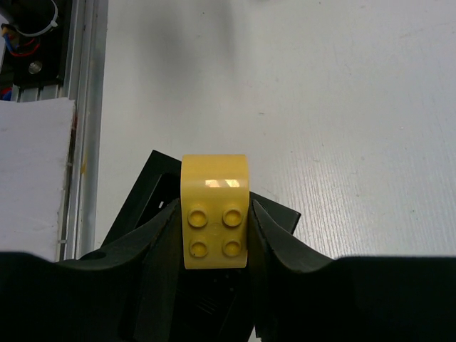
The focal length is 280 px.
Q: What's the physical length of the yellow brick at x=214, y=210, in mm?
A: 55 mm
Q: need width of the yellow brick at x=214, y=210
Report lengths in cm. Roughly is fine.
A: 3 cm
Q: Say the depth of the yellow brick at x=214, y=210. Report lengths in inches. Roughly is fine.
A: 5 in
